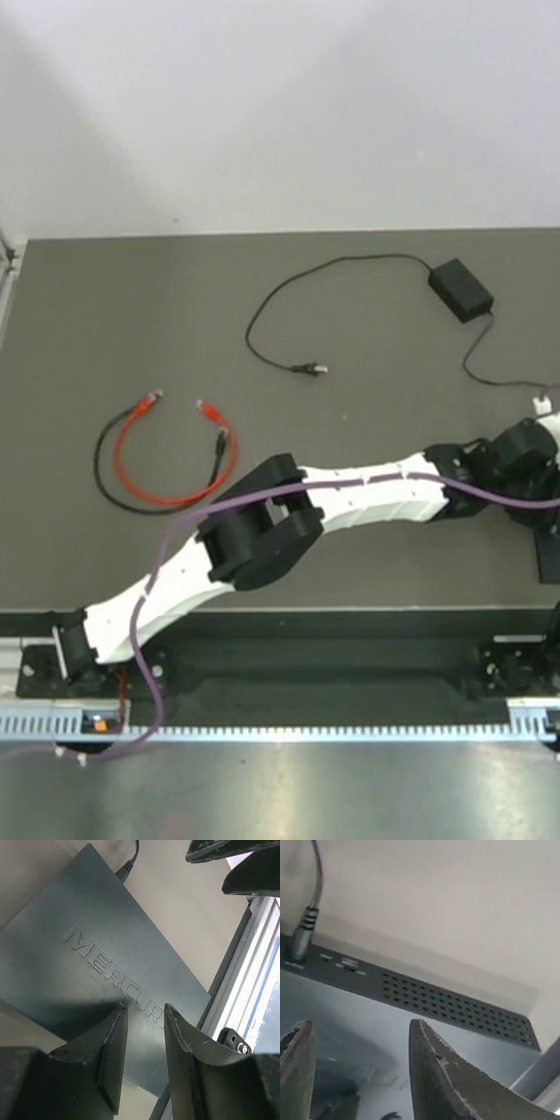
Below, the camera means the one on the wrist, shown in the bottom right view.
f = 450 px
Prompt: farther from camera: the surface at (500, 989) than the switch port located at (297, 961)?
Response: Yes.

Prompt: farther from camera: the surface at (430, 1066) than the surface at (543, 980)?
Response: No.

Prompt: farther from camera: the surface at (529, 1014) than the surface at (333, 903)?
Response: Yes.

